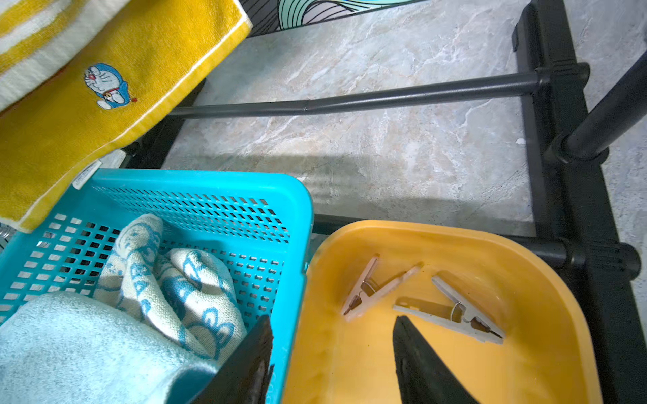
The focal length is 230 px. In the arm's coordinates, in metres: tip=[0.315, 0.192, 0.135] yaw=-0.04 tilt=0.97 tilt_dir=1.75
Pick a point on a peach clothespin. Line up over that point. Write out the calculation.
Peach clothespin: pixel (360, 300)
Spot straight below the gripper: (374, 327)
Error right in the picture ≈ -0.010 m
Error up in the picture ≈ 0.021 m
Picture right, in the arm's axes = (cos(yaw), sin(yaw)) = (cos(-0.04), sin(-0.04)) = (0.999, -0.040)
Picture up, in the arm's axes = (-sin(yaw), cos(yaw)) = (0.040, 0.999)
Move = error right × picture right + error up × picture up = -0.010 × (0.999, -0.040) + 0.021 × (0.040, 0.999) = (-0.009, 0.021) m
Goal = tip + move = (0.315, 0.192) + (-0.009, 0.021) = (0.306, 0.213) m
Distance to move = √((-0.009)² + 0.021²) = 0.023 m
Lined up to begin with (within 0.02 m)? 0.023 ≥ 0.02, so no
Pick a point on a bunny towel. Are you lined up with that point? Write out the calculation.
Bunny towel: pixel (174, 289)
Spot straight below the gripper: (374, 327)
Error right in the picture ≈ -0.200 m
Error up in the picture ≈ 0.032 m
Picture right, in the arm's axes = (cos(yaw), sin(yaw)) = (cos(-0.04), sin(-0.04)) = (0.999, -0.040)
Picture up, in the arm's axes = (-sin(yaw), cos(yaw)) = (0.040, 0.999)
Move = error right × picture right + error up × picture up = -0.200 × (0.999, -0.040) + 0.032 × (0.040, 0.999) = (-0.199, 0.040) m
Goal = tip + move = (0.315, 0.192) + (-0.199, 0.040) = (0.116, 0.232) m
Distance to move = √((-0.199)² + 0.040²) = 0.203 m
Lined up (within 0.02 m)? 0.203 ≥ 0.02, so no
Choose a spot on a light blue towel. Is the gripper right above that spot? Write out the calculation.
Light blue towel: pixel (79, 354)
Spot straight below the gripper: (374, 327)
Error right in the picture ≈ -0.260 m
Error up in the picture ≈ -0.021 m
Picture right, in the arm's axes = (cos(yaw), sin(yaw)) = (cos(-0.04), sin(-0.04)) = (0.999, -0.040)
Picture up, in the arm's axes = (-sin(yaw), cos(yaw)) = (0.040, 0.999)
Move = error right × picture right + error up × picture up = -0.260 × (0.999, -0.040) + (-0.021) × (0.040, 0.999) = (-0.261, -0.011) m
Goal = tip + move = (0.315, 0.192) + (-0.261, -0.011) = (0.054, 0.181) m
Distance to move = √((-0.261)² + (-0.011)²) = 0.261 m
Lined up (within 0.02 m)? 0.261 ≥ 0.02, so no
